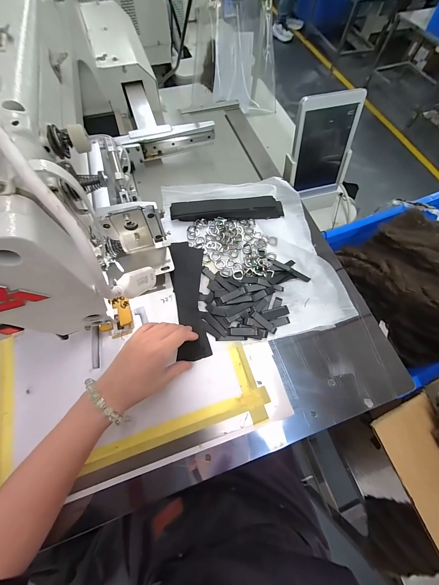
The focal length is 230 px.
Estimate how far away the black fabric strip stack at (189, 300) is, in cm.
38.0
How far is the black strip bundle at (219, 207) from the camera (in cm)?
45.6
